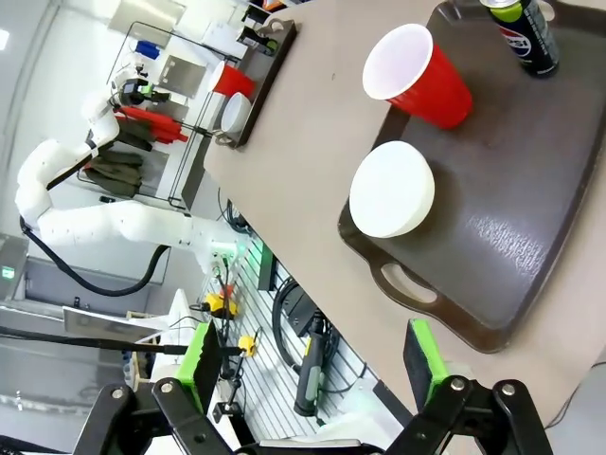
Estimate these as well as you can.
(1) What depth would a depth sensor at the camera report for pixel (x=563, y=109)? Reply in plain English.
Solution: I'd estimate 26.6 cm.
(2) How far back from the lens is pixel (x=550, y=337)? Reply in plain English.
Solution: The camera is 24.8 cm from pixel (x=550, y=337).
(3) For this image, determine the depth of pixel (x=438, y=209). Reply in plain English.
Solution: Estimated at 37.9 cm.
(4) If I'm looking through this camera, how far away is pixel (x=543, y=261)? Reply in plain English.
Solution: 27.0 cm from the camera.
